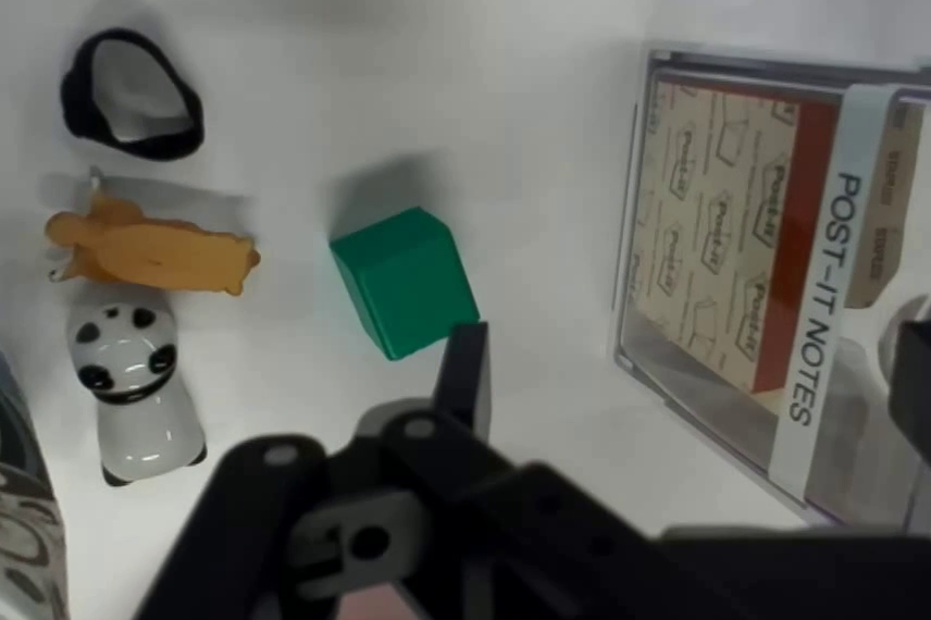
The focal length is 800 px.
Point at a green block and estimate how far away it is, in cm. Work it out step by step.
Position in the image: (396, 258)
Opposite edges: (382, 221), (432, 343)
Apparent size = sqrt((432 - 382)^2 + (343 - 221)^2) = 132 px
Actual size: about 3.9 cm
Distance = focal length * actual size / apparent size = 800 * 3.9 / 132 = 23.6 cm
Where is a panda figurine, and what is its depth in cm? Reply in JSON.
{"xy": [121, 334], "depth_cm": 19.9}
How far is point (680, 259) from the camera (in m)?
0.248
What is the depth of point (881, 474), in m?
0.179
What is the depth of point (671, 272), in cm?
25.4
